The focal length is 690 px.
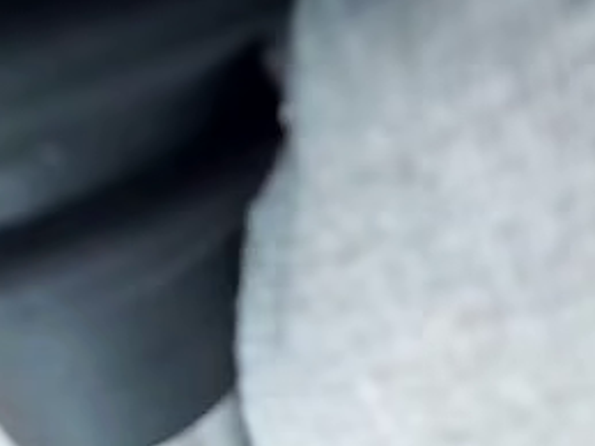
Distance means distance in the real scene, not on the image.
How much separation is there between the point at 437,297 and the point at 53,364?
3.8 cm

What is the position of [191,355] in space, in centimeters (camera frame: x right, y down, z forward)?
(-1.1, 1.4, 7.3)

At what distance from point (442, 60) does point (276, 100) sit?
0.02 meters

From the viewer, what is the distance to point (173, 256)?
0.06m

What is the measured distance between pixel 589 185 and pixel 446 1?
0.02 meters

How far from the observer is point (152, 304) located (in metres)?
0.07

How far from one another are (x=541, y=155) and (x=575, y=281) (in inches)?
0.44

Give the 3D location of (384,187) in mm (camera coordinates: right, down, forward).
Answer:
(8, -3, 68)

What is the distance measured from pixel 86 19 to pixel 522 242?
40 mm

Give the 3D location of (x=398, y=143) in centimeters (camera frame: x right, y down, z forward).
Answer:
(0.9, -0.7, 6.7)

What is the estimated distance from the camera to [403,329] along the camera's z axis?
0.223ft

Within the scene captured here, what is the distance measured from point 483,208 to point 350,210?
13mm

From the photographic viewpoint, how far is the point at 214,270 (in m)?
0.07

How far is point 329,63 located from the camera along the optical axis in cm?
6.9

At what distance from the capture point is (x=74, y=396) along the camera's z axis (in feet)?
0.23

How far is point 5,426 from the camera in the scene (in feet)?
0.24

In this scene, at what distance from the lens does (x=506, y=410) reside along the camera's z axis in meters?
0.06

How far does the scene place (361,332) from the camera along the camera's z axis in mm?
70
